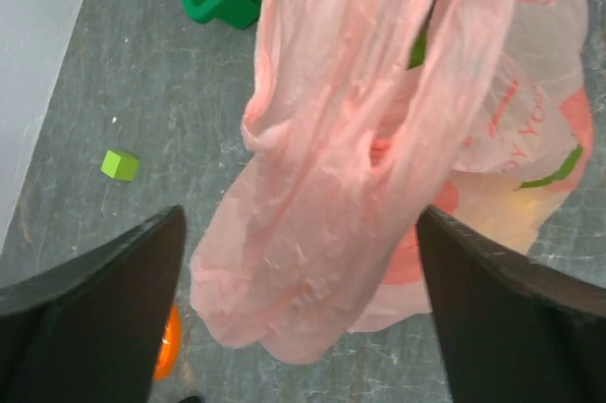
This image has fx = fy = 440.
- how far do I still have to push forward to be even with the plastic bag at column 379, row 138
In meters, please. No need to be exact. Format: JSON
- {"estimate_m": 0.01}
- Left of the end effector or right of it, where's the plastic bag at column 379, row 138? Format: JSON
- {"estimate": "right"}
